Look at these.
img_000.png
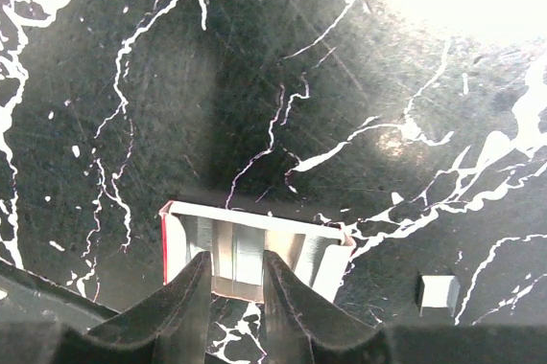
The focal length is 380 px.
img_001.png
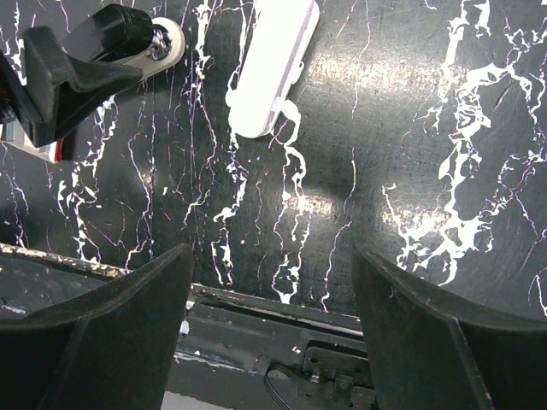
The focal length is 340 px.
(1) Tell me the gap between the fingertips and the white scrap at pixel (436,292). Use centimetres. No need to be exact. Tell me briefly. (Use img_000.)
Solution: 8 cm.
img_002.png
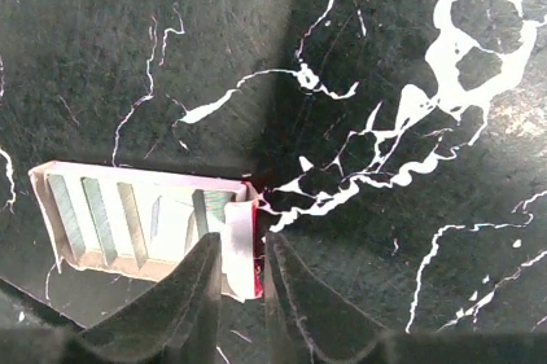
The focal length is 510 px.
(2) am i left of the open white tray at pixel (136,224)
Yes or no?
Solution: No.
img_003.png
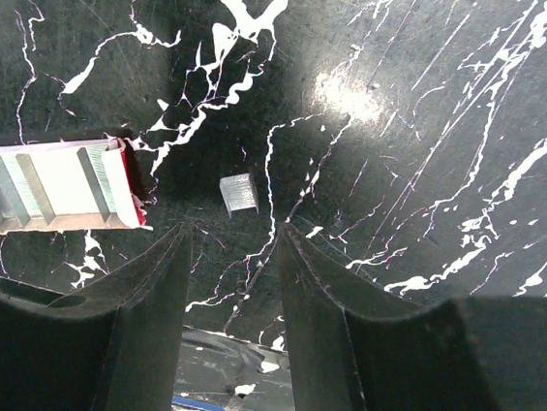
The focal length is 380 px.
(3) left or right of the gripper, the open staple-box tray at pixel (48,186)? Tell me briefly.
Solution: Left, that's it.
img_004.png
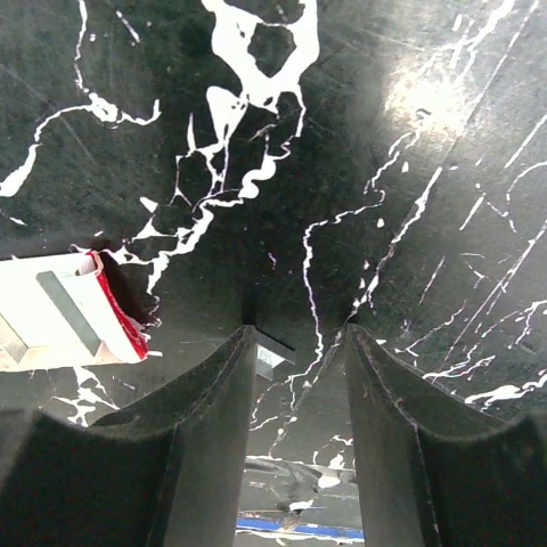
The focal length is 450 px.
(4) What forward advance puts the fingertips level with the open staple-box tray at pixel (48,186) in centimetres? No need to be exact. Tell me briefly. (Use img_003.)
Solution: Approx. 2 cm.
